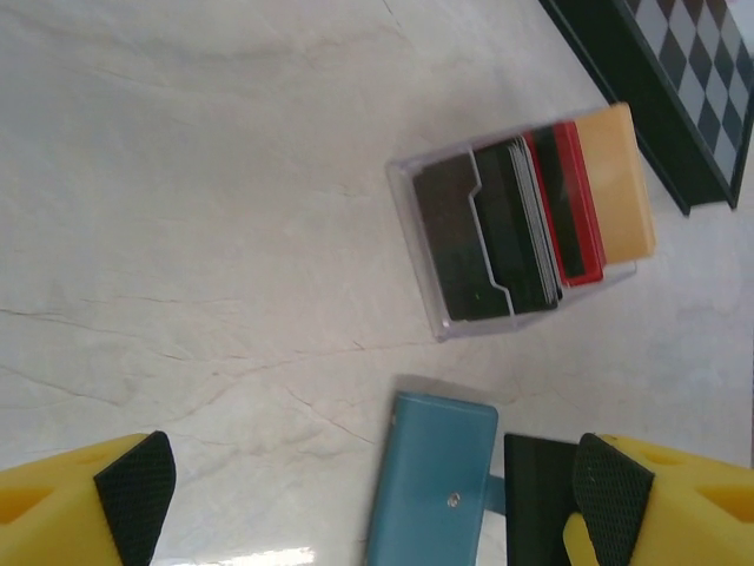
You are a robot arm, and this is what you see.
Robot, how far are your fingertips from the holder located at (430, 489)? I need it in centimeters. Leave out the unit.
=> 17.6
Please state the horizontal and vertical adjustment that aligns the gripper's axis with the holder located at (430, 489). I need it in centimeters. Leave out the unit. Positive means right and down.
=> [3.2, 13.6]
